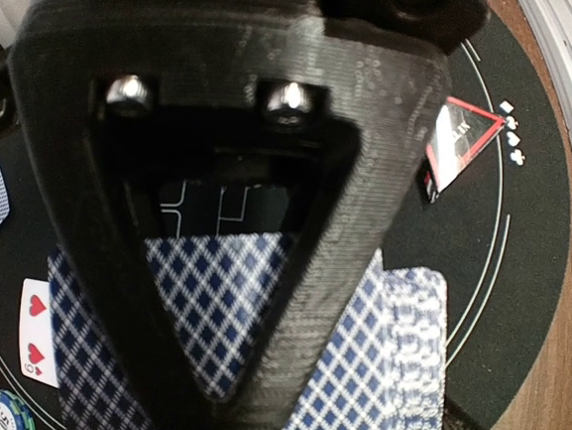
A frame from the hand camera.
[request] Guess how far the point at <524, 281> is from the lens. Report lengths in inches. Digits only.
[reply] 5.4
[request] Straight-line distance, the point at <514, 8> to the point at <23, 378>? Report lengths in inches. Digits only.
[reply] 17.1
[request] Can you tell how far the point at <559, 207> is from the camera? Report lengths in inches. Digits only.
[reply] 5.7
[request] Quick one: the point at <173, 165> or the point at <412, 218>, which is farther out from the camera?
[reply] point at <412, 218>
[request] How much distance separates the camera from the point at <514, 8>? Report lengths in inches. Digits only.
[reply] 7.2
